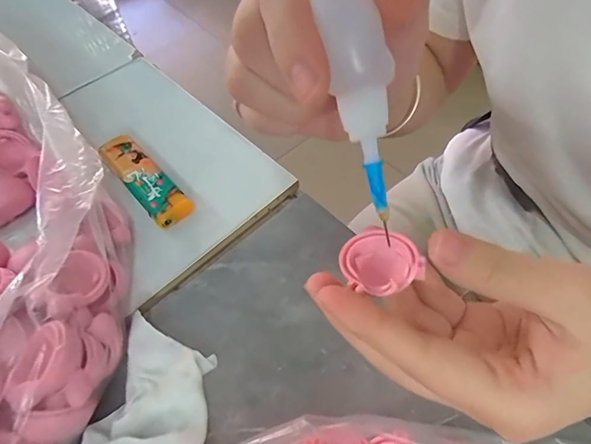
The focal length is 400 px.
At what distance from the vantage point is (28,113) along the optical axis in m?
0.263

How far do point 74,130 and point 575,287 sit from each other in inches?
11.08

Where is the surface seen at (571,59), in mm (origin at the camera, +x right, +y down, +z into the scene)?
(153, -90, 212)

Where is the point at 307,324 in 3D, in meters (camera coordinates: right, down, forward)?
(0.007, 0.054, 0.209)

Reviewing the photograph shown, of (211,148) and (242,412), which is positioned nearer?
(242,412)

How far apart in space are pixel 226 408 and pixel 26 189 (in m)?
0.181

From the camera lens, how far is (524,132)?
0.848 ft

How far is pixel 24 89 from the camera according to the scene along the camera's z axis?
0.278 metres

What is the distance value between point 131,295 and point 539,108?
0.264m

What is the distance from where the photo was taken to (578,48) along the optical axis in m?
0.206

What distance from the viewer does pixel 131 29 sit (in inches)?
67.63

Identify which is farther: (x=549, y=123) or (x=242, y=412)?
(x=549, y=123)

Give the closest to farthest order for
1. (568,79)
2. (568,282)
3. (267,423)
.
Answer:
(568,282) → (267,423) → (568,79)

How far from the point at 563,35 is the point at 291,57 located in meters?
0.182

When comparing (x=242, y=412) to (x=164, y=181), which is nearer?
(x=242, y=412)

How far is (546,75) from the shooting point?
226mm

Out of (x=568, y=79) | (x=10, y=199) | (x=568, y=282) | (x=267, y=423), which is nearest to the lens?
(x=568, y=282)

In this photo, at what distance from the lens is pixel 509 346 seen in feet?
0.523

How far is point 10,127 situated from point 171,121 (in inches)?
3.74

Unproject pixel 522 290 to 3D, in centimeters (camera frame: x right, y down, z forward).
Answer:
(8.0, 2.4, 13.5)

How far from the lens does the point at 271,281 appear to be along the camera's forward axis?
225 millimetres

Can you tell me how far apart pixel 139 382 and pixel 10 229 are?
0.135m

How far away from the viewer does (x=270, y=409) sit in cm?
18.8
